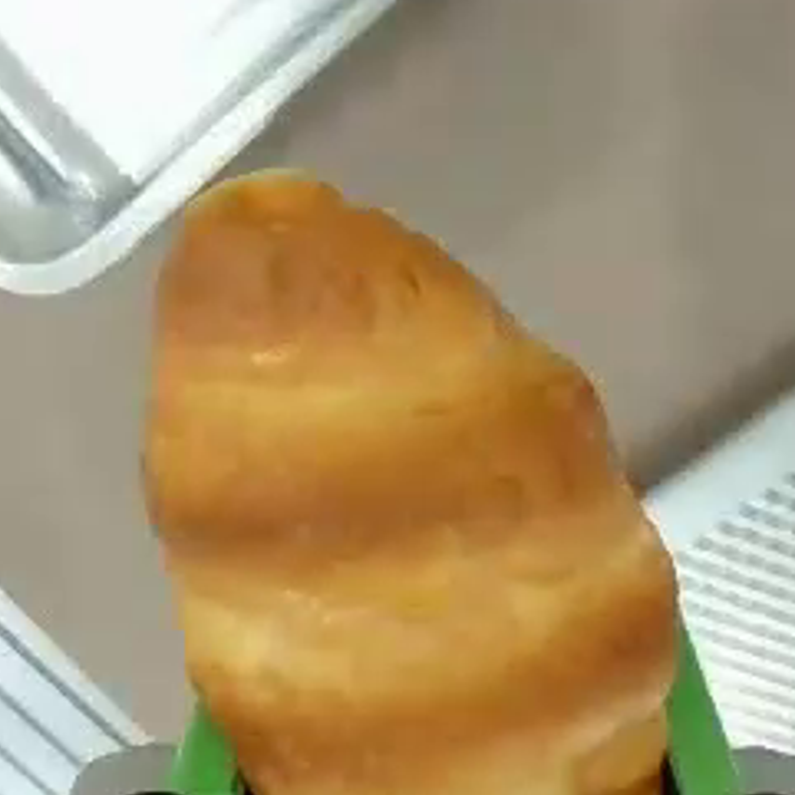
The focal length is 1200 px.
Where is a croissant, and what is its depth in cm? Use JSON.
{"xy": [423, 575], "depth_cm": 9.9}
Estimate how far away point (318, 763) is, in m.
0.098
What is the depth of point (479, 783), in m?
0.097
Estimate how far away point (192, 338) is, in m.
0.105
